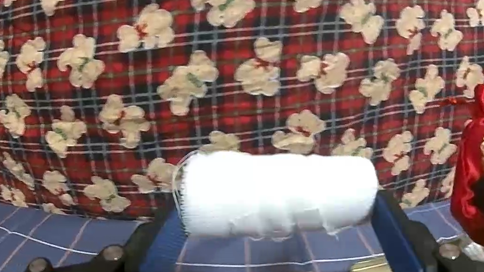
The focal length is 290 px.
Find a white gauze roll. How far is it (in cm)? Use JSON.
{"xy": [231, 193], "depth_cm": 10.2}
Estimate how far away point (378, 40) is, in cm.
40.1
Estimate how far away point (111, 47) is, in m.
0.32
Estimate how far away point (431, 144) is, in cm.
47.5
